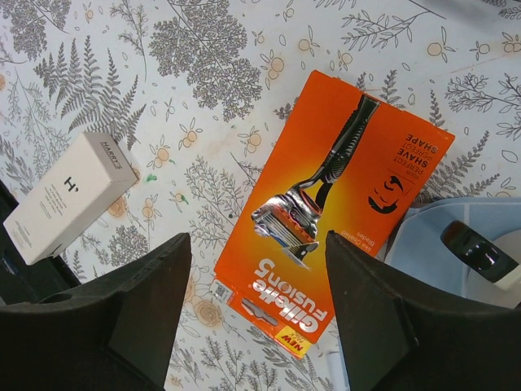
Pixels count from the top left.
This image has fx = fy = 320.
In a top-bottom mirrored copy of this photo, which side shows the orange pack, right or left?
=> right
Where, left or right, would the slim white razor box at (x=93, y=173) be in a left-right mirrored copy of the picture?
=> right
